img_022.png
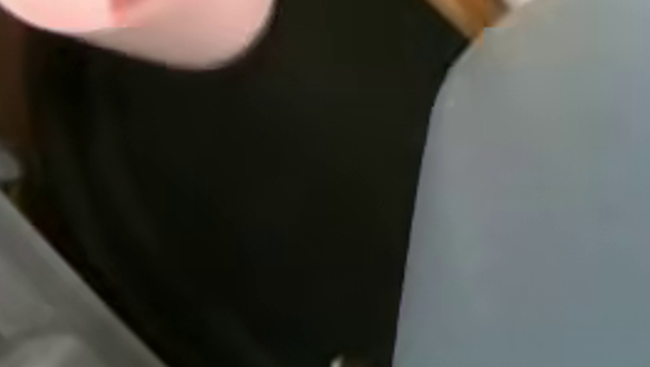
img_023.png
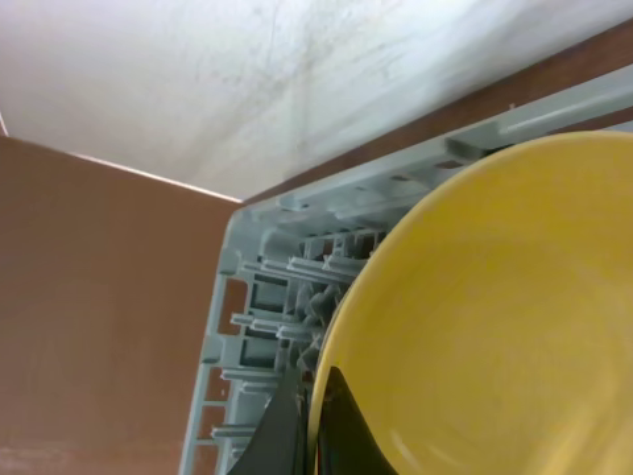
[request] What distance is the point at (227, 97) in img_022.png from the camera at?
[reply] approx. 29.3 cm
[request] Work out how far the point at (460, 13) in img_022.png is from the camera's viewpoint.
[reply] approx. 26.5 cm
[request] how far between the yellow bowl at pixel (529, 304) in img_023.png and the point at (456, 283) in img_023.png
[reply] approx. 2.5 cm
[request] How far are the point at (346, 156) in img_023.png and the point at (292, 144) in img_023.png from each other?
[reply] approx. 6.4 cm
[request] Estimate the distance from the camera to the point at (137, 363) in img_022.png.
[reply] approx. 25.2 cm
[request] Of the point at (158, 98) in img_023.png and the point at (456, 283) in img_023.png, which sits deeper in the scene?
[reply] the point at (158, 98) in img_023.png
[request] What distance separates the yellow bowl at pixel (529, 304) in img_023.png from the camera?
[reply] approx. 12.8 cm
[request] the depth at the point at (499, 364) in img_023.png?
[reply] approx. 13.0 cm
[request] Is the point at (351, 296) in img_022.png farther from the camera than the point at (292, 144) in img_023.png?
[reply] no
